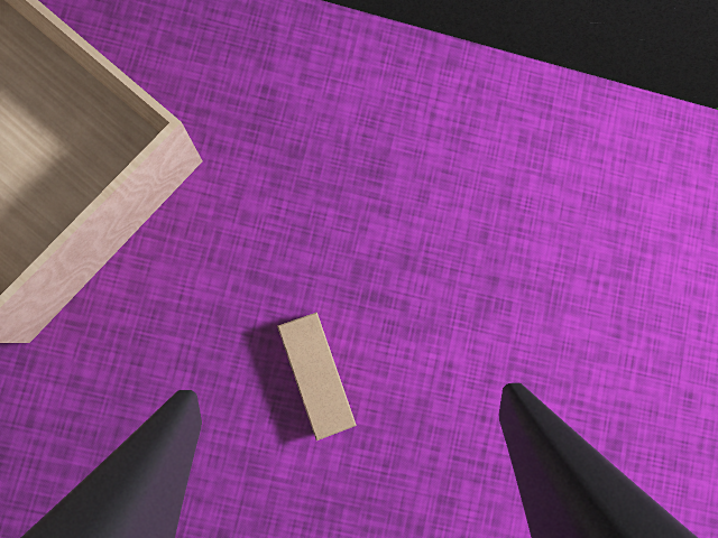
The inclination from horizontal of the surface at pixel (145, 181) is 90 deg.
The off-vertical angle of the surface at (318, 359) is 90 deg.
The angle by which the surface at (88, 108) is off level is 0 deg.
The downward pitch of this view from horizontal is 81 deg.
